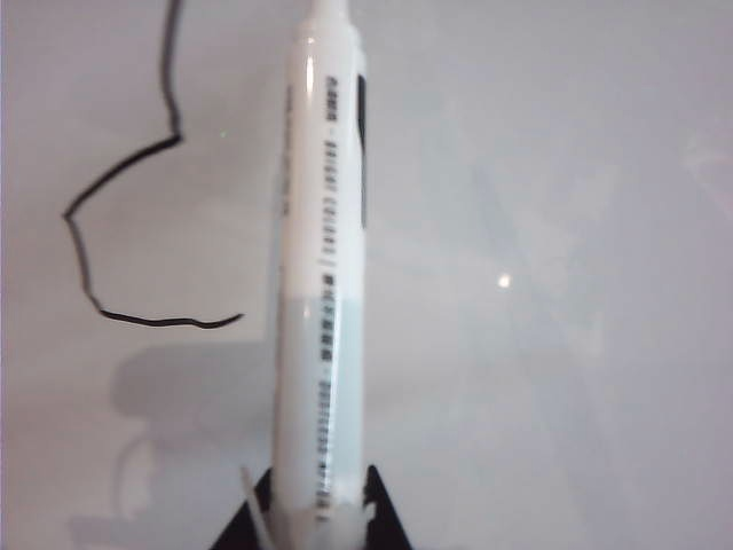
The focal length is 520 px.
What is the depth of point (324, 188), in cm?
8.7
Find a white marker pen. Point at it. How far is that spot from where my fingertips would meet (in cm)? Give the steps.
Where the fingertips would meet: at (324, 476), depth ≈ 9.6 cm
White marker pen: at (316, 461), depth ≈ 8.2 cm
Forward = object depth - fingertip depth = 8.2 - 9.6 = -1.4 cm
Right of the fingertips ≈ 0.0 cm
Down from the fingertips ≈ -0.8 cm
Distance = sqrt(forward^2 + right^2 + down^2) = sqrt((-1.4)^2 + 0.0^2 + (-0.8)^2) = 1.6 cm
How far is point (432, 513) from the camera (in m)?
0.213
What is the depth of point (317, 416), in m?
0.083
